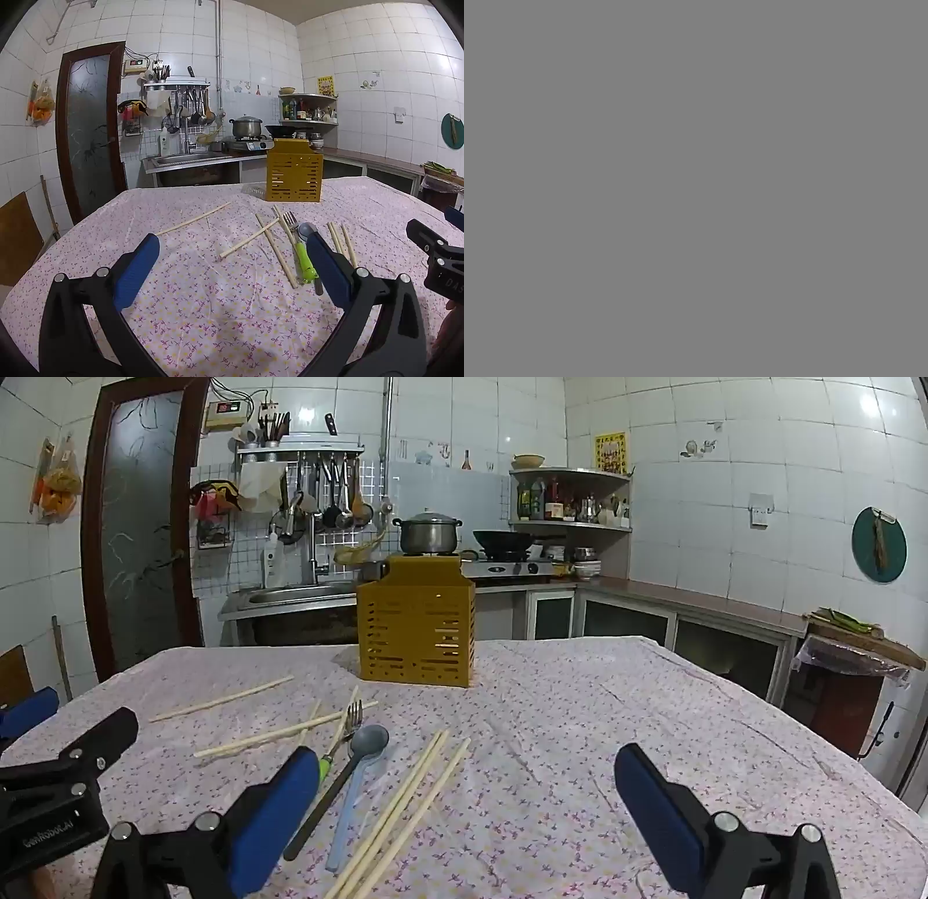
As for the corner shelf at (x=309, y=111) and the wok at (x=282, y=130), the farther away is the corner shelf.
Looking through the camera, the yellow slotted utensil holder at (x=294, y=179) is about 0.4 metres away.
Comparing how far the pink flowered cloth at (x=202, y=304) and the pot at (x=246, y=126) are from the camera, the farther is the pot.
